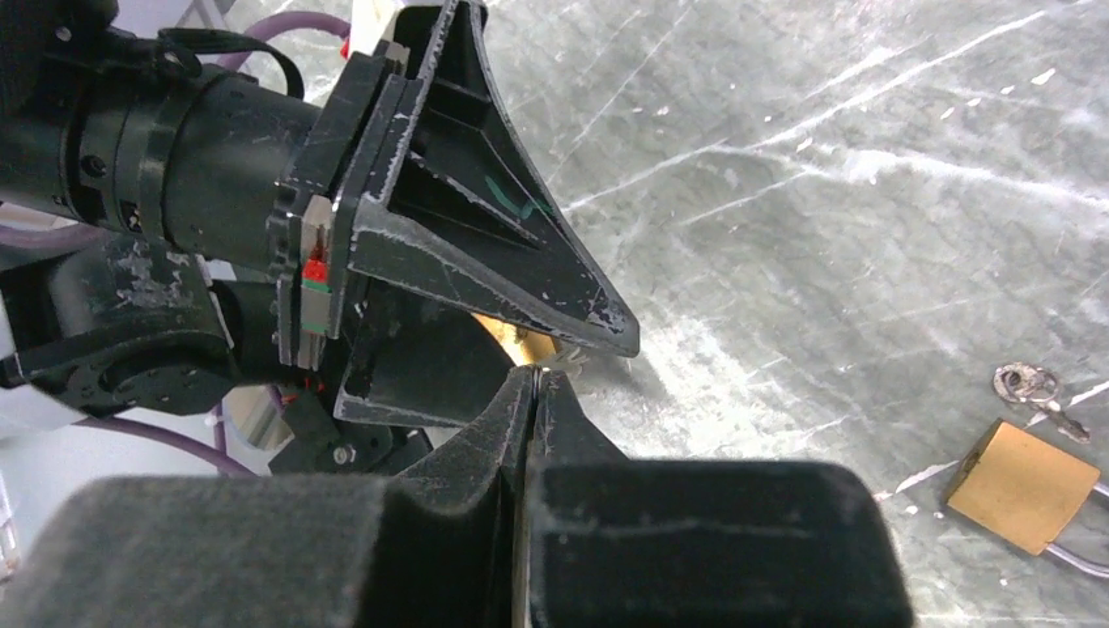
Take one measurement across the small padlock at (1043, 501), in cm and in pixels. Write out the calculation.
Physical size ≈ 3.6 cm
Edges: (1020, 547), (1068, 454)
Size in pixels = √((1068 - 1020)² + (547 - 454)²) = 105 px
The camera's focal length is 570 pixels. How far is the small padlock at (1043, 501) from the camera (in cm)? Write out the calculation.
Depth = focal length · physical size / size in pixels = 570 · 3.6 / 105 = 19.5 cm
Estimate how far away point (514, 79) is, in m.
0.312
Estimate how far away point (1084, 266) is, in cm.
19.9
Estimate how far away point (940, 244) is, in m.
0.219
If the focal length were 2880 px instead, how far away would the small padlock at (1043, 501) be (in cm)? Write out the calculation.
Depth = focal length · physical size / size in pixels = 2880 · 3.6 / 105 = 98.7 cm
